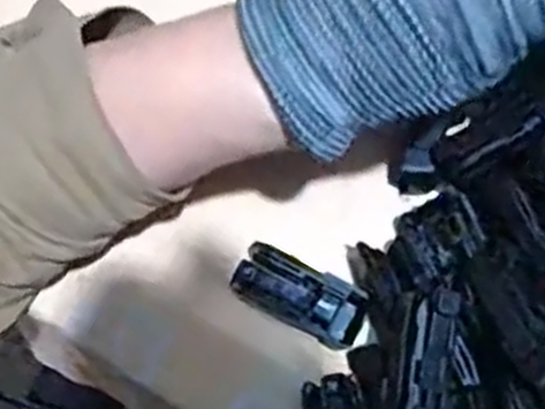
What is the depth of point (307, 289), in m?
0.293
